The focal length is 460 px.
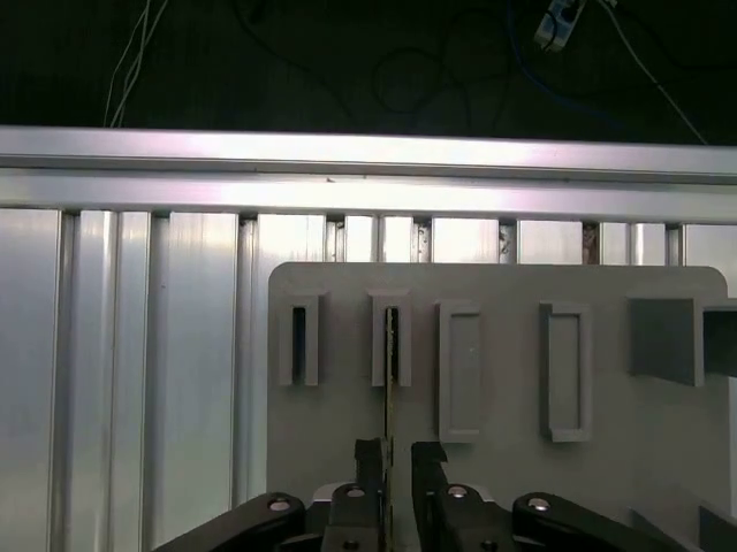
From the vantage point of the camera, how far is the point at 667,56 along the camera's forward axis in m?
1.064

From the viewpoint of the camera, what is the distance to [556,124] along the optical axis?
1.050 meters

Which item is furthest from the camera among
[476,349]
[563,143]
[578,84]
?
[578,84]

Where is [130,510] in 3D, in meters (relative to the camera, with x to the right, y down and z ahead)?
(-0.106, 0.102, 0.202)

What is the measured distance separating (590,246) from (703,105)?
116.8 cm

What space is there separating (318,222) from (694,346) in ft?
0.515

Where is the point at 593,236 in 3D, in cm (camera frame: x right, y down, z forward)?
(10.7, -2.2, 21.4)

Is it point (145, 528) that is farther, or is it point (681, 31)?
point (681, 31)

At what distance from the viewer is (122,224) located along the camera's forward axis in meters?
0.206

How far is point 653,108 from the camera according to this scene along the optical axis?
1.060 m

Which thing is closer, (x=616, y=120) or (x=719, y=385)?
(x=719, y=385)

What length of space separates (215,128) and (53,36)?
434 millimetres

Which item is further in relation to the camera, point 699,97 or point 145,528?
point 699,97

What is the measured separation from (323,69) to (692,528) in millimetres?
1061

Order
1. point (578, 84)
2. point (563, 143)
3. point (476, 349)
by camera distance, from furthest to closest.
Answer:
point (578, 84) → point (563, 143) → point (476, 349)

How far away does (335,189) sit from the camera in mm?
210

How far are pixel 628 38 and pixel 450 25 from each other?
42.1 cm

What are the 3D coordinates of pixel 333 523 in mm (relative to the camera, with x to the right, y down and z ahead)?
(-7, 52, 98)

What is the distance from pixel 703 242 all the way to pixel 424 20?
1.024m

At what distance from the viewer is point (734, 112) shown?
3.506 feet

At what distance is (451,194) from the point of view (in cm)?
21.1

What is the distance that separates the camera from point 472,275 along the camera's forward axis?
0.201m

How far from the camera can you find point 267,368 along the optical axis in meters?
0.200
